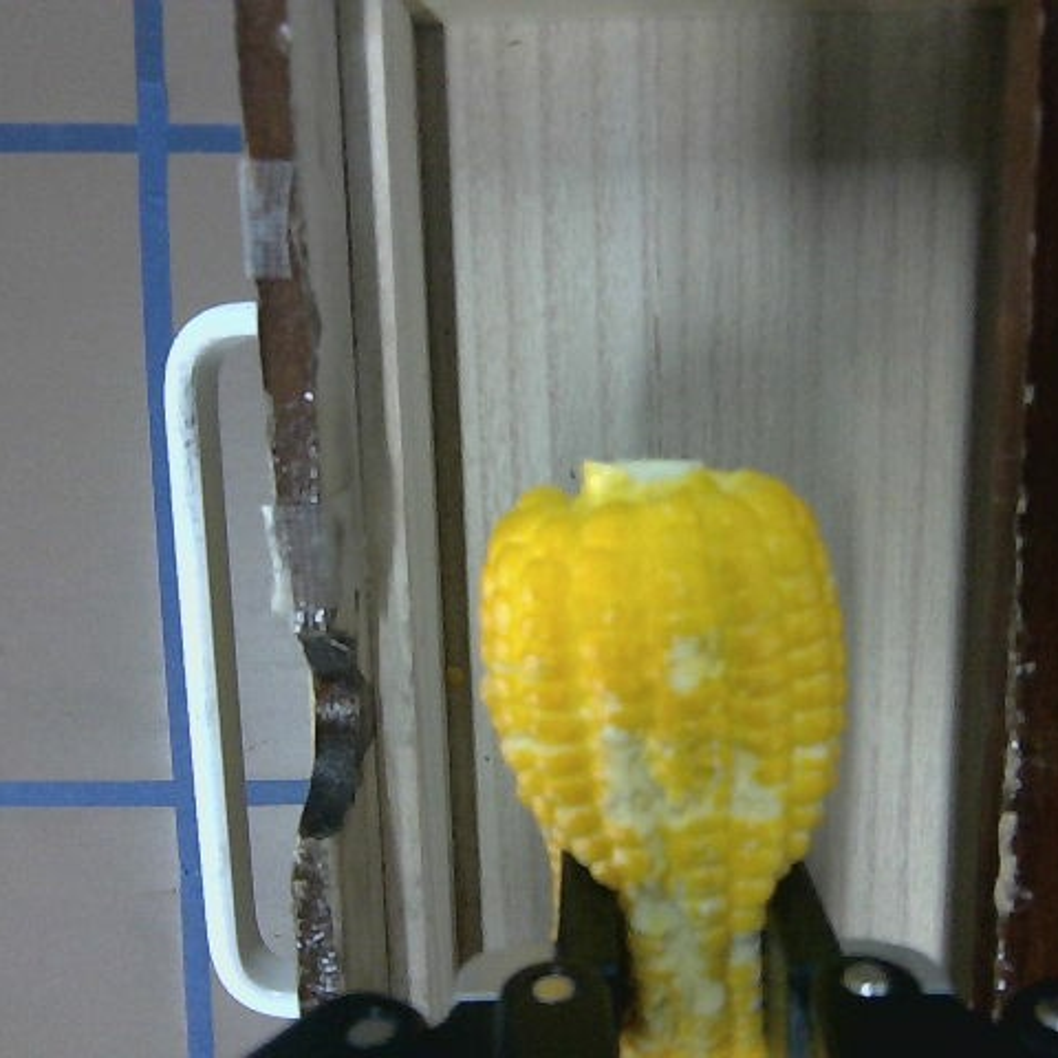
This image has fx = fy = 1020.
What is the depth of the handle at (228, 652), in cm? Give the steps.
Physical span ≈ 16.3 cm
Opposite edges: (207, 309), (250, 1006)
Apparent span = √((250 - 207)² + (1006 - 309)²) = 698 px
Depth = focal length × physical span / apparent span = 1020 × 16.3 / 698 = 23.8 cm
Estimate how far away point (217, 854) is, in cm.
24.3
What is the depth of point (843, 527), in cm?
26.0
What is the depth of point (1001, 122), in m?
0.176
